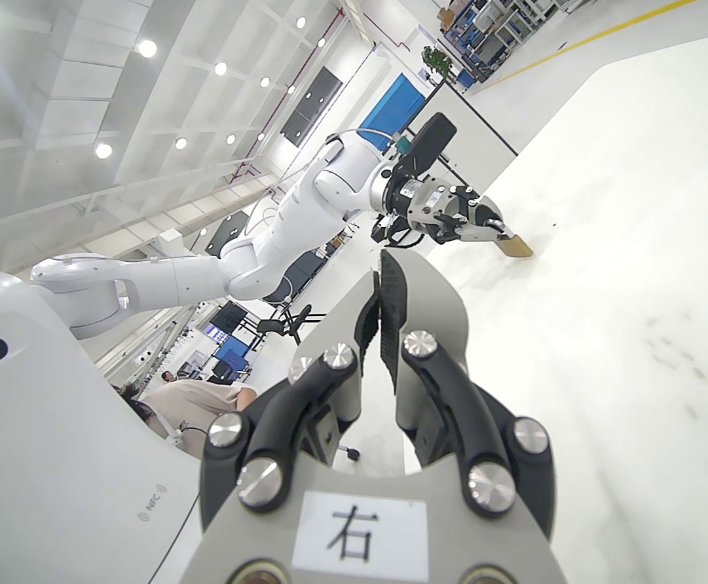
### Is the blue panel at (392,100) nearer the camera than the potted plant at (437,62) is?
Yes.

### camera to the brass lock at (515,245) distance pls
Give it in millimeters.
Approx. 379 millimeters.

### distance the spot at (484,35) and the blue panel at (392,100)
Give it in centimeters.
Approx. 360.5 centimeters.

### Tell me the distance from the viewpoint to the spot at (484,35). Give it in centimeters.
Approx. 444.7 centimeters.

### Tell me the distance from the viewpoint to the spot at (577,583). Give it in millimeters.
Approx. 164 millimeters.

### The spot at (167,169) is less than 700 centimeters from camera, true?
Yes.

